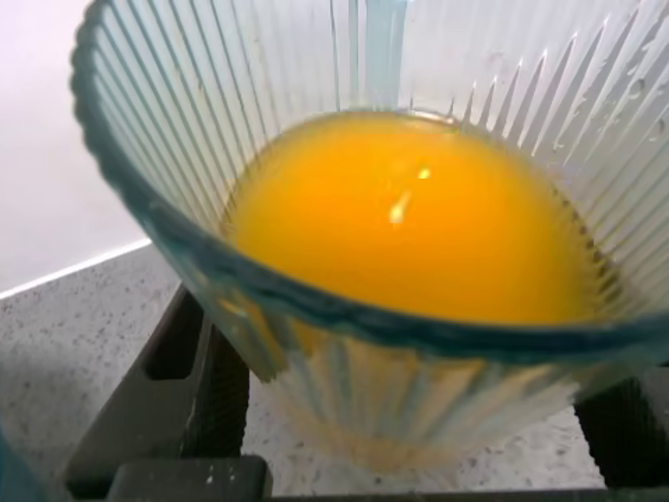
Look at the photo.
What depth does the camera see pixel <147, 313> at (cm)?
29.4
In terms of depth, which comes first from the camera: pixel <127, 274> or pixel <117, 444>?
pixel <117, 444>
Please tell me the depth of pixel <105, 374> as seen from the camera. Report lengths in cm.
27.3
